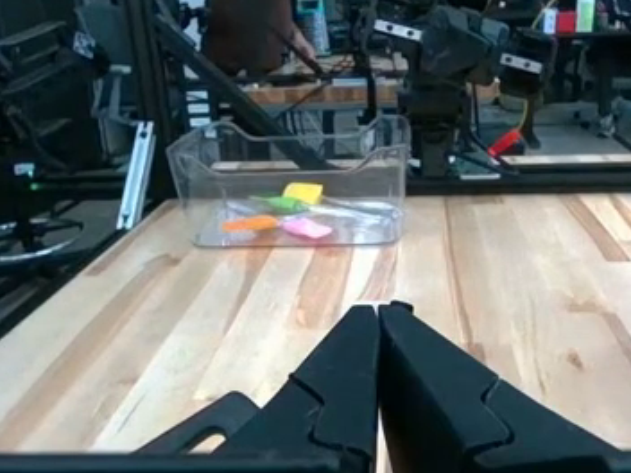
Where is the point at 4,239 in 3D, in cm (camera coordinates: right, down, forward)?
(-140.3, 1.2, 267.1)

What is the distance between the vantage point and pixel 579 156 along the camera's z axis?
816mm

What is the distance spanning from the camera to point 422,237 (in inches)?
24.66

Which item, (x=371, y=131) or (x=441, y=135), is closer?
(x=371, y=131)

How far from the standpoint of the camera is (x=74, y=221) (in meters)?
2.775

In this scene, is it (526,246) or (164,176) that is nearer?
(526,246)

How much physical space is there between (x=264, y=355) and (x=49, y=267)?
89.74 inches

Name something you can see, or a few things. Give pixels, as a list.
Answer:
- table [373, 312]

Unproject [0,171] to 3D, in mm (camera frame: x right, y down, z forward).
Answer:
(-460, -96, 866)

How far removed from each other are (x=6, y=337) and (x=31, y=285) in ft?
7.309

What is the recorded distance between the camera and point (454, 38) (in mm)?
534

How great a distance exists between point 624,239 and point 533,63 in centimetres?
20.2

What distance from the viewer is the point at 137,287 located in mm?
557

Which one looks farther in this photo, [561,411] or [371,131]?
[371,131]

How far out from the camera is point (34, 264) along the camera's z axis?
95.92 inches

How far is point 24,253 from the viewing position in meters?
2.514

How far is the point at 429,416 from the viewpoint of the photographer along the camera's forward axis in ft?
0.229

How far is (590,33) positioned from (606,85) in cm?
82.0
